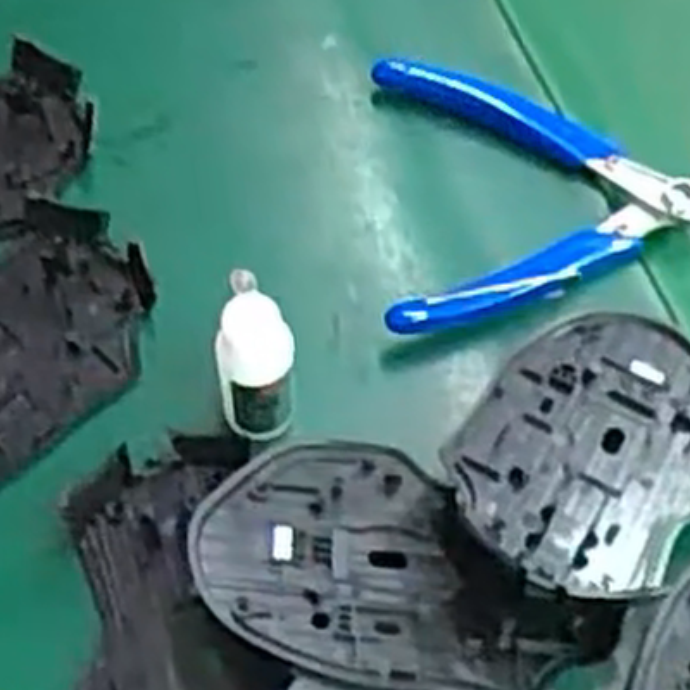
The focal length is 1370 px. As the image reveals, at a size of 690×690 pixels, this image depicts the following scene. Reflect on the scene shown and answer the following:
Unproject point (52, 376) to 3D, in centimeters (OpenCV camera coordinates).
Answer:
(-9.2, 1.0, 43.0)

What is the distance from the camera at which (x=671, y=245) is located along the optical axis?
0.468 meters

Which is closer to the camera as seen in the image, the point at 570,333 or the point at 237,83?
the point at 570,333

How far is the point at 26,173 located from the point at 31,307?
54 mm

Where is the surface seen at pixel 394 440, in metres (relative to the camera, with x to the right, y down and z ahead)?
(0.015, 0.028, 0.415)

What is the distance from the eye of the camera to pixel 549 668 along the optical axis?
0.375 m

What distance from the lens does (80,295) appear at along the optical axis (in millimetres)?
442

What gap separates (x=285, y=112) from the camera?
49.0 cm

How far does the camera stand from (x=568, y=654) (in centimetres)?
37.7

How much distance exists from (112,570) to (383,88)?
197 millimetres

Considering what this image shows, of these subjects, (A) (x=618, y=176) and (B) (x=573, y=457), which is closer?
(B) (x=573, y=457)

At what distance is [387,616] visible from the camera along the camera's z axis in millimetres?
373

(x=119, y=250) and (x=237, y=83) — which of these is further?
(x=237, y=83)

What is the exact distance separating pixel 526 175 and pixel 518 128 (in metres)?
0.017

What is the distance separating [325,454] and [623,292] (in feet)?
0.378

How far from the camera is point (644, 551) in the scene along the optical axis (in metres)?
0.385

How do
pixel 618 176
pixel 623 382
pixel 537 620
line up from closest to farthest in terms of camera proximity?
pixel 537 620
pixel 623 382
pixel 618 176

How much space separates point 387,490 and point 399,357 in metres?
0.056

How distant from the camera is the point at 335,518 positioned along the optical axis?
0.391 meters

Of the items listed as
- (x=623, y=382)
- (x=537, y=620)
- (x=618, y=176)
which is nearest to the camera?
(x=537, y=620)

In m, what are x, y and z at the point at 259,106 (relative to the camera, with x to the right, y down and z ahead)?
(-0.031, -0.086, 0.490)

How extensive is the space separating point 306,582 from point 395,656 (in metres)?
0.031

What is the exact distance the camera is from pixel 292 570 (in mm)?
378
